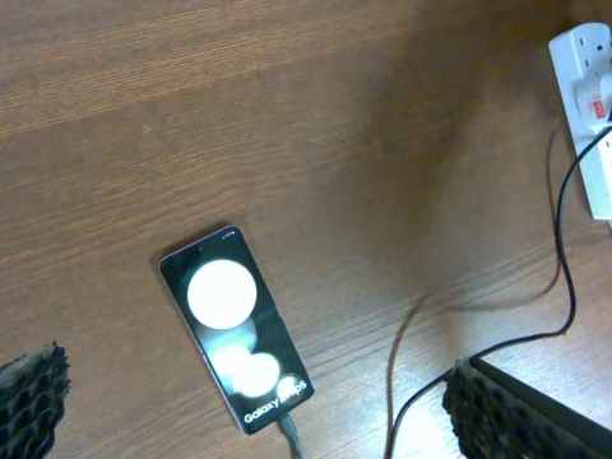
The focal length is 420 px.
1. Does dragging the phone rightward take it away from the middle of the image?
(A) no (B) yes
(A)
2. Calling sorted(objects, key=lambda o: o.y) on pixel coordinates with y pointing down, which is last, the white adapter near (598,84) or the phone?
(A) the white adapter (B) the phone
(B)
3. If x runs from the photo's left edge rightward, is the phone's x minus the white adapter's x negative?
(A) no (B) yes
(B)
